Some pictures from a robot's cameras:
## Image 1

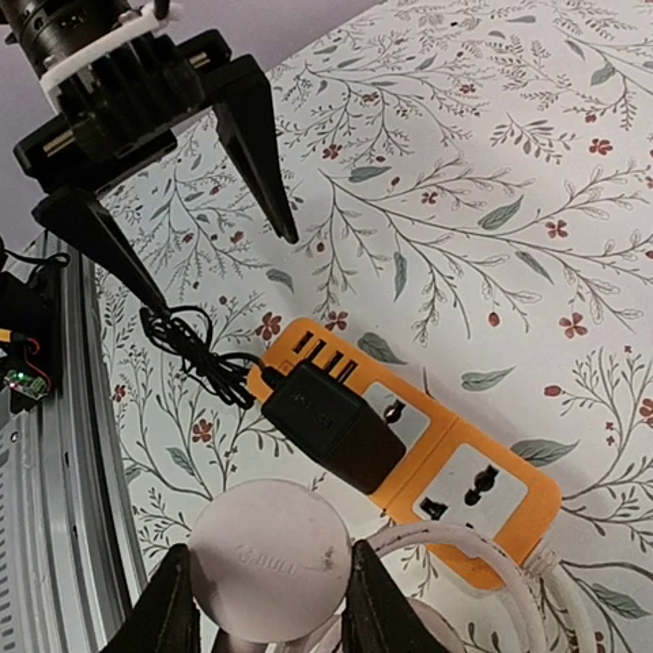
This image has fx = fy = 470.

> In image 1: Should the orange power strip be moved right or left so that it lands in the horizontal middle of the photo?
Left
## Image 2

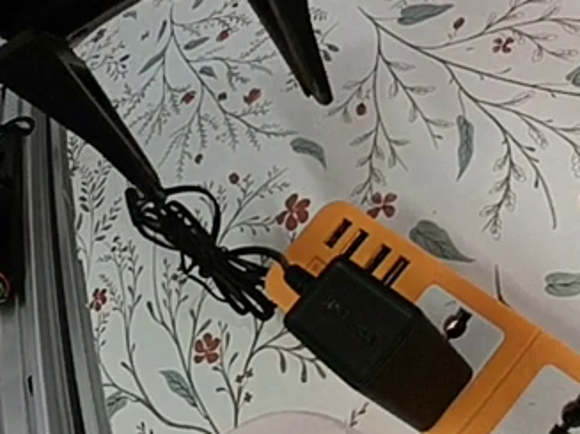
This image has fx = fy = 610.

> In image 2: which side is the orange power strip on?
Right
